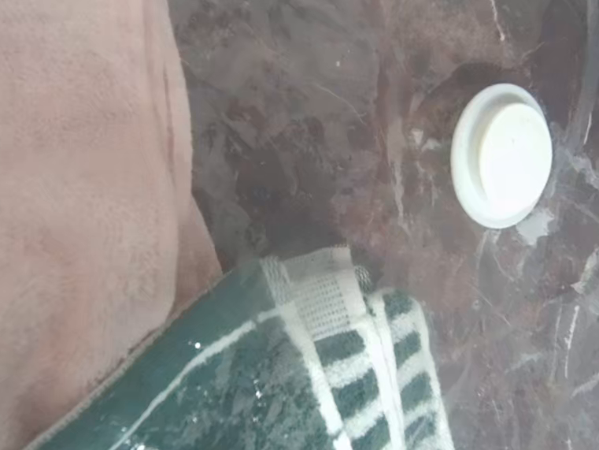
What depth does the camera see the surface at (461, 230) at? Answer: Around 0.221 meters
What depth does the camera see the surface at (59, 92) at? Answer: Around 0.131 meters
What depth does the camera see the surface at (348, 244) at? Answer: Around 0.202 meters
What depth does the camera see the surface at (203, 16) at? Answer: Around 0.179 meters
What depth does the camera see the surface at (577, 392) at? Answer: Around 0.247 meters
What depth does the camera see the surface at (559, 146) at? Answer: Around 0.237 meters
